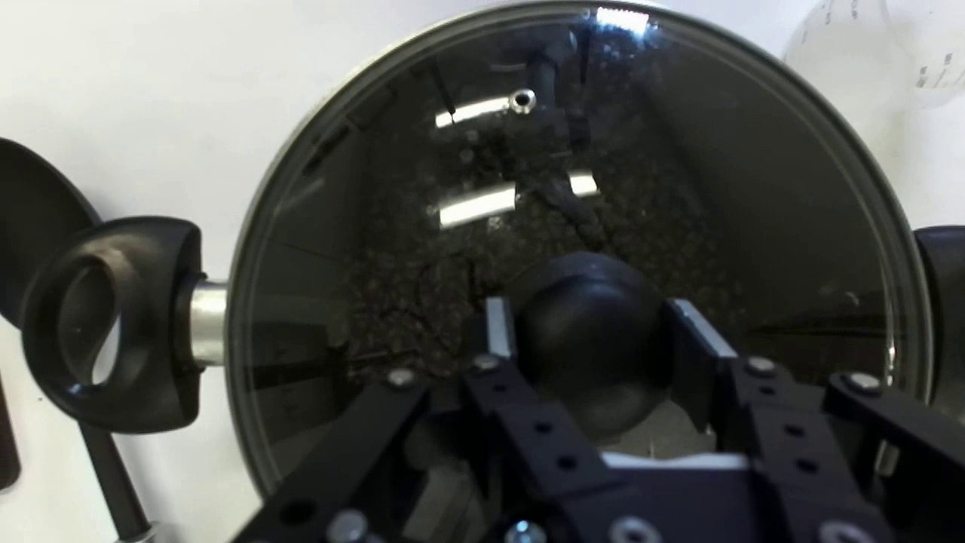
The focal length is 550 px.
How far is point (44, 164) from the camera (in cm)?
26.7
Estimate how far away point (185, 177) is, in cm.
30.6
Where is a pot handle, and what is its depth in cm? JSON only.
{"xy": [142, 247], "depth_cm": 19.1}
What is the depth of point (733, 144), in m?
0.211
